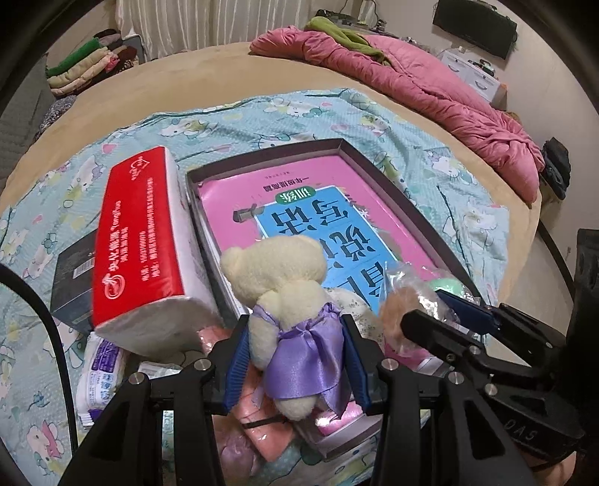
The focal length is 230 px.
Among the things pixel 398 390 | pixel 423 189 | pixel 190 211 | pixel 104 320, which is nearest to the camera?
pixel 398 390

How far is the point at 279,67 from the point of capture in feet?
1.91

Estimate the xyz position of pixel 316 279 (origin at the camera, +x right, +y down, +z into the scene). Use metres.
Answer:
(0.010, 0.009, 0.118)

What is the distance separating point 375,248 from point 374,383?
18.5 centimetres

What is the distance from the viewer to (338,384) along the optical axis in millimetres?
90

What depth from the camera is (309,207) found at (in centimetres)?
25.1

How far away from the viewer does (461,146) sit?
443mm

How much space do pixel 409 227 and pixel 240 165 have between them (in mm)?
218

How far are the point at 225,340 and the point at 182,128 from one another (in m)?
0.41

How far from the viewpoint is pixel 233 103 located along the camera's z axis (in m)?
0.39

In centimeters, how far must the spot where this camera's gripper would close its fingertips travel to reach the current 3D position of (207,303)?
5.7

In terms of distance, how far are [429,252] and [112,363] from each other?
1.084 feet

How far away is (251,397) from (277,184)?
0.739 feet

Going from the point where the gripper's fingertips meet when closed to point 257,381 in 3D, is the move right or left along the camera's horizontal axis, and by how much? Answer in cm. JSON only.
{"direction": "left", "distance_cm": 2.3}

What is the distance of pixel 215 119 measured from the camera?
354 millimetres

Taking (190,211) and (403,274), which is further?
(190,211)

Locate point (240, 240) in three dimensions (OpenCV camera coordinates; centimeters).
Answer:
(-5.5, -2.0, 21.7)

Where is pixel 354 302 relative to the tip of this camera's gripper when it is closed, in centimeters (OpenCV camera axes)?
(3.7, -0.9, 1.3)

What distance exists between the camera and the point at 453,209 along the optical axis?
0.28m

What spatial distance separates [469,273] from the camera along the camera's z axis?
0.24 m

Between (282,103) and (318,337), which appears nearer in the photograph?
(318,337)

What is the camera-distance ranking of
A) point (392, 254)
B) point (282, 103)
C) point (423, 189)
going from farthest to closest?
point (282, 103), point (423, 189), point (392, 254)

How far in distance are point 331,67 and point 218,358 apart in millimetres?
941

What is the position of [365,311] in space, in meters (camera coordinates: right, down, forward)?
(0.044, 0.032, 0.142)

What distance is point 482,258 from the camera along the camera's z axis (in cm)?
25.5

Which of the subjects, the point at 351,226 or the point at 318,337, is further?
the point at 351,226

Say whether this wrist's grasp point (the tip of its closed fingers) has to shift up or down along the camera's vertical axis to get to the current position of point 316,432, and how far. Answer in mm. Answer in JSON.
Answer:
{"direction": "down", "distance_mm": 93}
